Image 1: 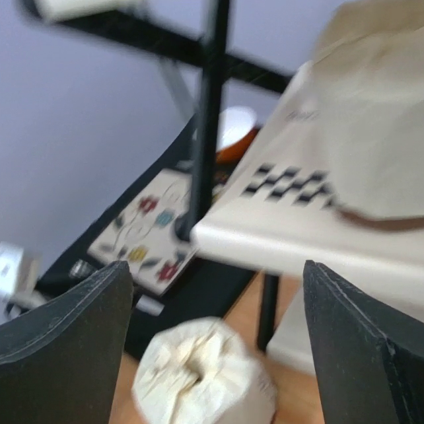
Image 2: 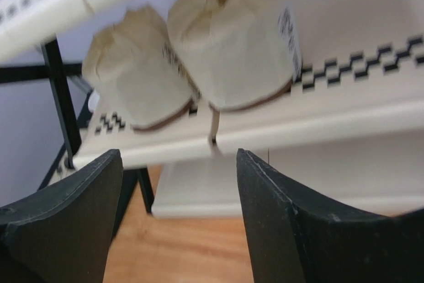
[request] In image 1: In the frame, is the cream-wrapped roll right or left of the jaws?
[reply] Right.
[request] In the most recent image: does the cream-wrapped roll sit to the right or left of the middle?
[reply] Left.
